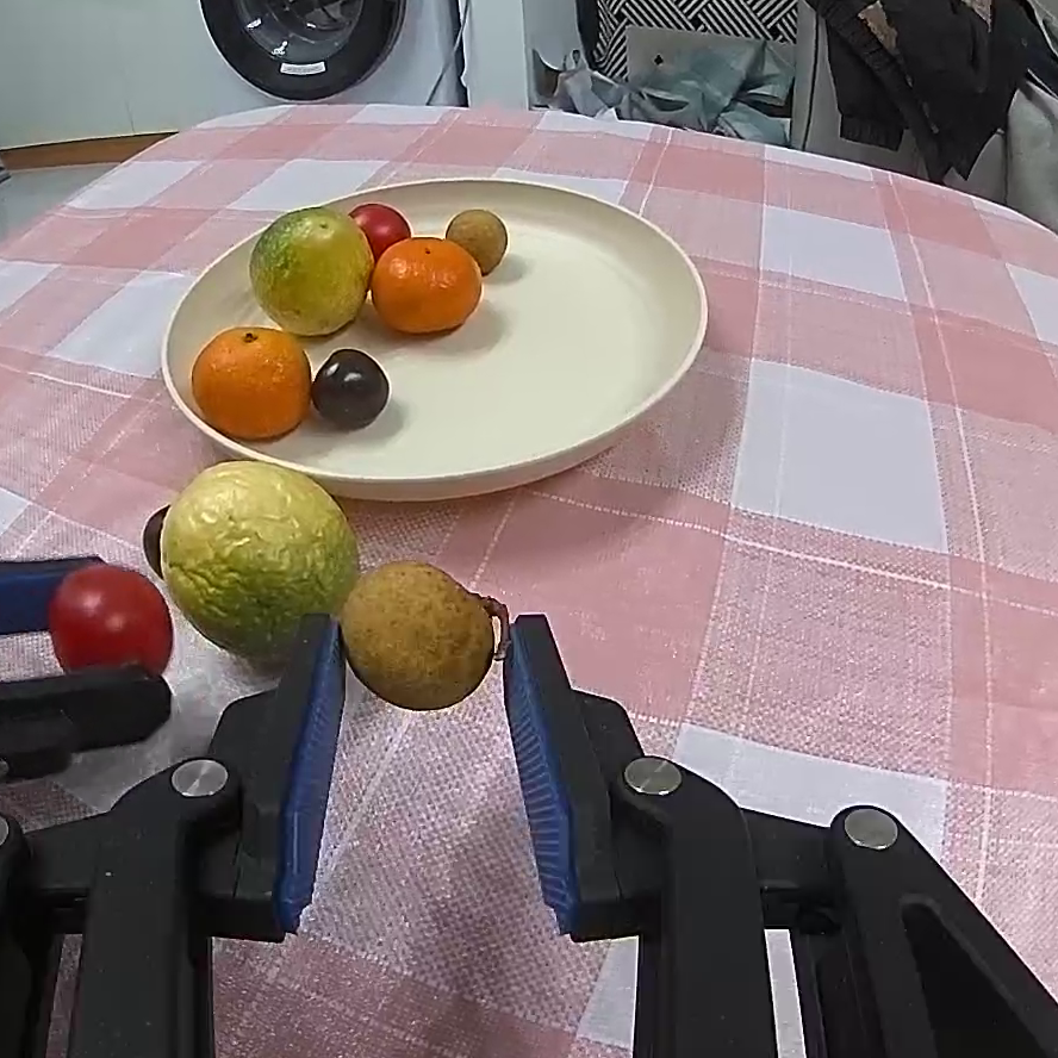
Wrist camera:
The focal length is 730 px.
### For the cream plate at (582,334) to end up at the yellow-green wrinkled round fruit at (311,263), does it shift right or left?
left

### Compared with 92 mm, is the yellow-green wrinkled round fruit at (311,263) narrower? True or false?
true

